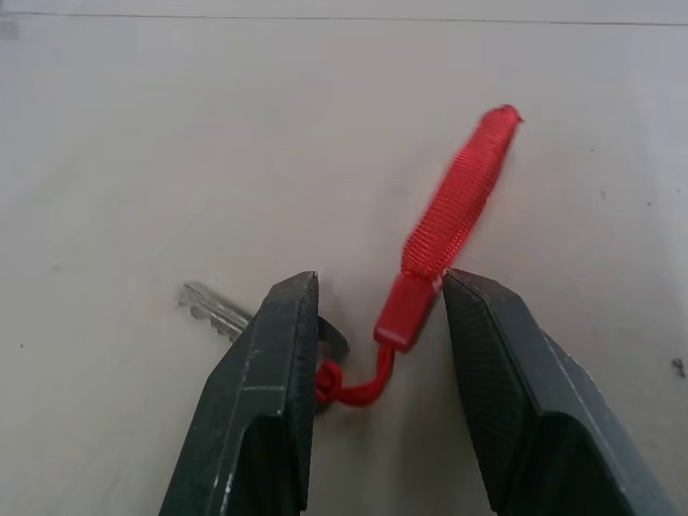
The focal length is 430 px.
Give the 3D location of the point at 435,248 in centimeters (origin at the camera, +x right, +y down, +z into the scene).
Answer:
(2.3, -0.3, 10.8)

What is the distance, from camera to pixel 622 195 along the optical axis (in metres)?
0.114

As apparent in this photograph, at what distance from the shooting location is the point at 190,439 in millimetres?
60

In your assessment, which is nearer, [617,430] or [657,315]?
[617,430]

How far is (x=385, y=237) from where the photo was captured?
0.376ft

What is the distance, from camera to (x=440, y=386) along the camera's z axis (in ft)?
0.302

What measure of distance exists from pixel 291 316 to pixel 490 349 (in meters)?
0.040

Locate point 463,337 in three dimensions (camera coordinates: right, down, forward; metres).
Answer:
(0.027, 0.018, 0.097)

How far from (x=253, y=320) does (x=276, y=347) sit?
0.014 m

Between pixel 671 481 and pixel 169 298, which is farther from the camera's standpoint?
pixel 169 298

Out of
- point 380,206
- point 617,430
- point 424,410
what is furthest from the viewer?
point 380,206

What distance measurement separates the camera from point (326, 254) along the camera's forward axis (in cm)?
11.5

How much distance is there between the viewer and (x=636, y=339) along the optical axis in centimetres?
9.1

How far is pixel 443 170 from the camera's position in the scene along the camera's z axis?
12.6cm

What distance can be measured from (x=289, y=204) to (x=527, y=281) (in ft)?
0.231

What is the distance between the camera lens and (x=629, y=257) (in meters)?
0.102

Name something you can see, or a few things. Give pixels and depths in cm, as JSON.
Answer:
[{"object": "small grey key", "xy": [214, 307], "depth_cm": 11.2}, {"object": "strap", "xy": [458, 204], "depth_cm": 11.4}]
